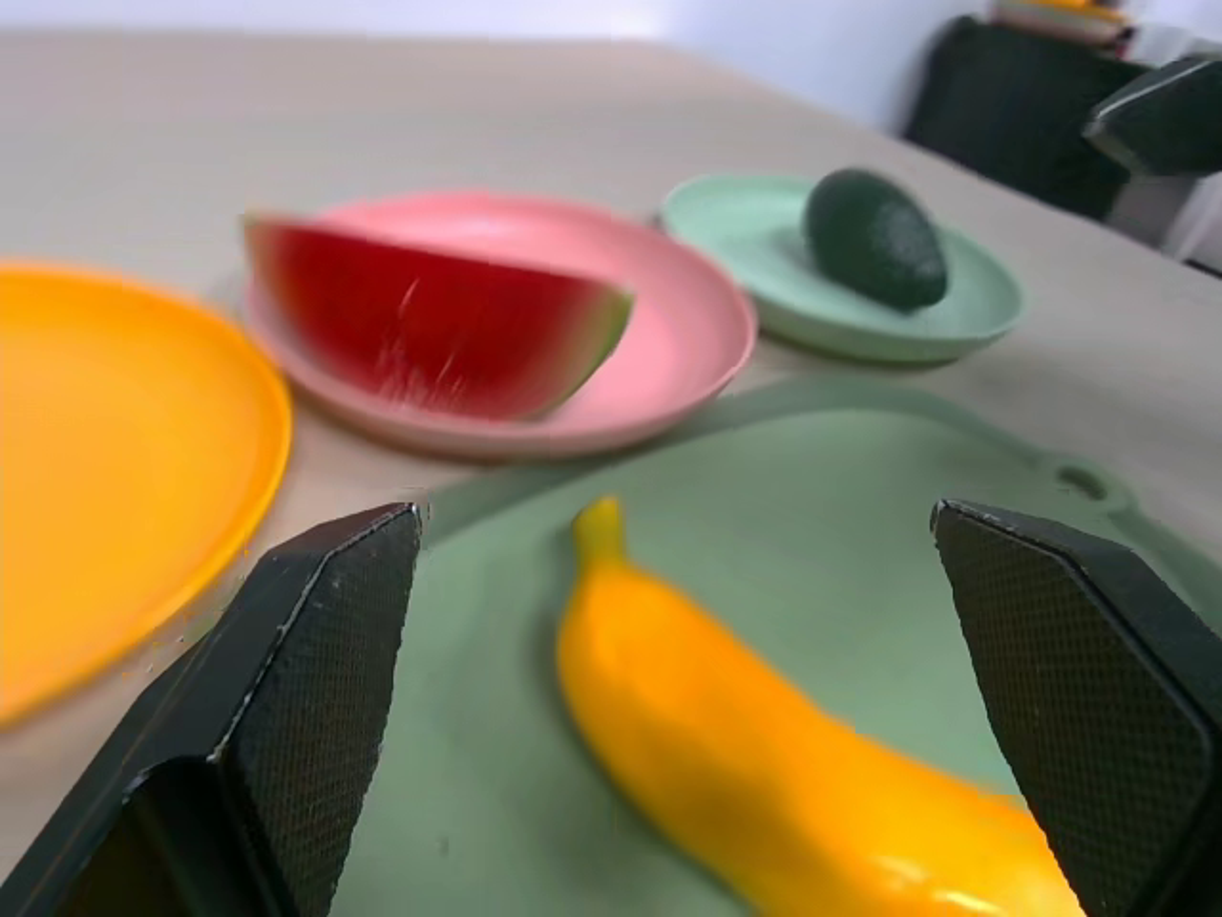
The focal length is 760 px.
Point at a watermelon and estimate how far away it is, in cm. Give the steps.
Pixel: (440, 329)
Edge pixels: (262, 292), (601, 364)
Span in the image = sqrt((601 - 262)^2 + (364 - 292)^2) = 347 px
Real span ≈ 12.2 cm
Depth = focal length * real span / span in the image = 760 * 12.2 / 347 = 26.7 cm
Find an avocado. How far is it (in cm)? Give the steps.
Pixel: (871, 239)
Edge pixels: (806, 202), (946, 272)
Span in the image = sqrt((946 - 806)^2 + (272 - 202)^2) = 157 px
Real span ≈ 8.2 cm
Depth = focal length * real span / span in the image = 760 * 8.2 / 157 = 39.7 cm
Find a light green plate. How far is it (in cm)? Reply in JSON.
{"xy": [739, 218], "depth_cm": 44.3}
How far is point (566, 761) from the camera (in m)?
0.17
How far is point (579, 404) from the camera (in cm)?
27.9
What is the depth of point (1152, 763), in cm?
6.2
